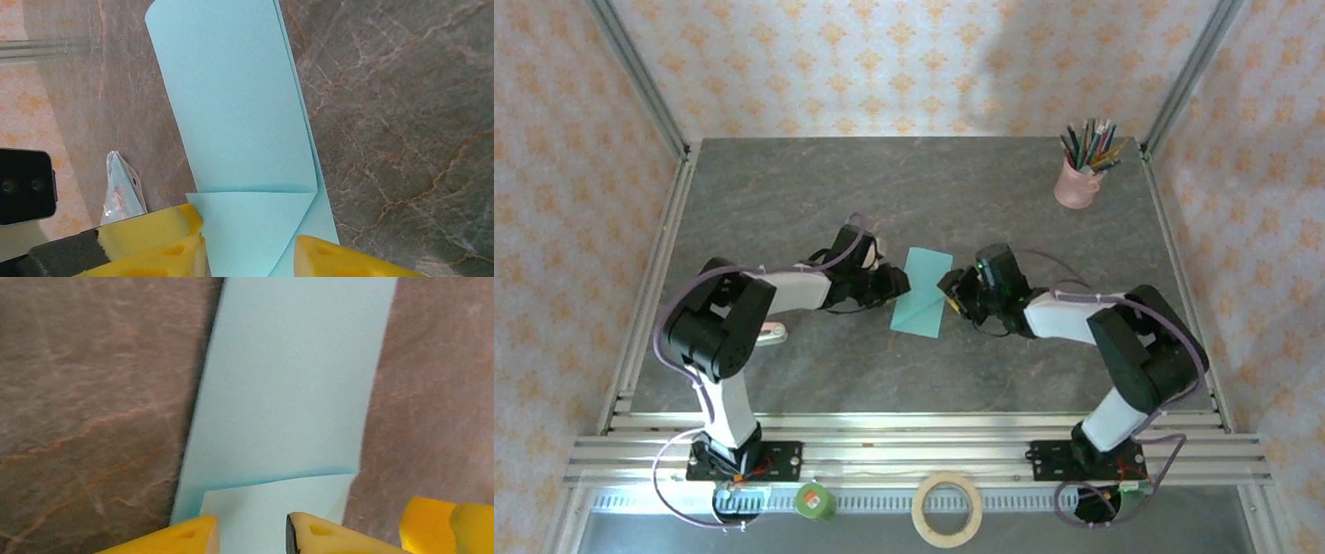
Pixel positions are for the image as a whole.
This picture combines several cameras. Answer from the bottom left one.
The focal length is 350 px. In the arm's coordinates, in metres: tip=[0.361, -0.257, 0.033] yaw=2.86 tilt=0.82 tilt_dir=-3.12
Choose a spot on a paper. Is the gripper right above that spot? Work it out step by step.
Paper: pixel (299, 368)
Where the gripper would land: (215, 509)
Gap right in the image ≈ 0.039 m
Gap up in the image ≈ 0.039 m
Image right, in the arm's axes = (cos(yaw), sin(yaw)) = (cos(2.86), sin(2.86)) = (-0.961, 0.278)
Image up, in the arm's axes = (-sin(yaw), cos(yaw)) = (-0.278, -0.961)
Move = gap right × image right + gap up × image up = 0.039 × (-0.961, 0.278) + 0.039 × (-0.278, -0.961) = (-0.048, -0.027) m
Goal = tip + move = (0.361, -0.257) + (-0.048, -0.027) = (0.313, -0.284) m
Distance to move = √((-0.048)² + (-0.027)²) = 0.055 m
Lined up (within 0.02 m)? 0.055 ≥ 0.02, so no
